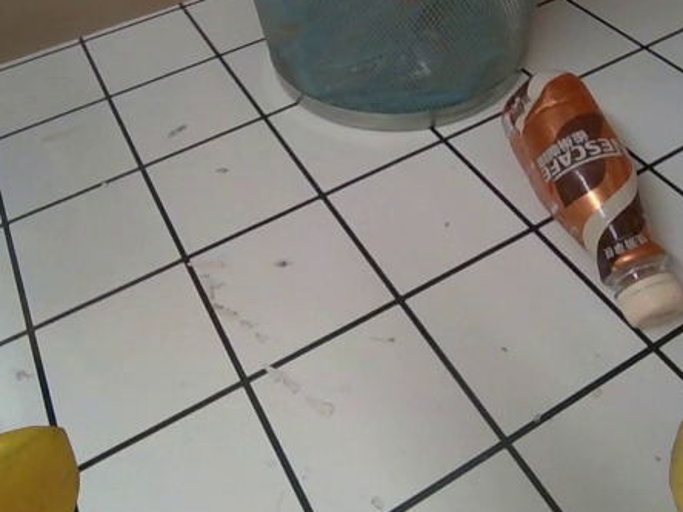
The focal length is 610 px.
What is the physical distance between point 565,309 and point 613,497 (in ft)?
0.337

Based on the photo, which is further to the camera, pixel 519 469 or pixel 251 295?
pixel 251 295

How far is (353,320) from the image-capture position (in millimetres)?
355

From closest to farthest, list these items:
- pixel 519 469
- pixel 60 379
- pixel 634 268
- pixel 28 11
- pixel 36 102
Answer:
pixel 519 469 < pixel 634 268 < pixel 60 379 < pixel 36 102 < pixel 28 11

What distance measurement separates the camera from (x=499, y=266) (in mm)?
367

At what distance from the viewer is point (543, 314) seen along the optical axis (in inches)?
13.56

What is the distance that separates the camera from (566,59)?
19.07 inches

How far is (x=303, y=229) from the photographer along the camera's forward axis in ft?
1.311

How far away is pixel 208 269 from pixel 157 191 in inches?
3.38

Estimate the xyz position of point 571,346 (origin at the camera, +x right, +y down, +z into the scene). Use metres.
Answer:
(0.126, 0.050, 0.331)

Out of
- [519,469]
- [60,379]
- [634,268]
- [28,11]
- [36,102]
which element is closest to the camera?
[519,469]

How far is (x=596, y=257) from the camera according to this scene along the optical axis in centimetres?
33.9

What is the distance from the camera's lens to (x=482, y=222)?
0.389 m

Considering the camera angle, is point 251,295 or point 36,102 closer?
point 251,295

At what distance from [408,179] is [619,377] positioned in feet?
0.604

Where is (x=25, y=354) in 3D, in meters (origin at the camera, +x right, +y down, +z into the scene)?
(-0.185, 0.058, 0.361)

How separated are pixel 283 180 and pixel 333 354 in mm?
143

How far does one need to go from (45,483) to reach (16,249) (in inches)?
14.61

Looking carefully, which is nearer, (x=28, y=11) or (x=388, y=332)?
(x=388, y=332)

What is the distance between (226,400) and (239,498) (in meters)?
0.053

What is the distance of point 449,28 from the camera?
14.84 inches

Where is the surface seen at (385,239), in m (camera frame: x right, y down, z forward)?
(0.028, -0.011, 0.389)

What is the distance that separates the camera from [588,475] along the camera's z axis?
0.290m
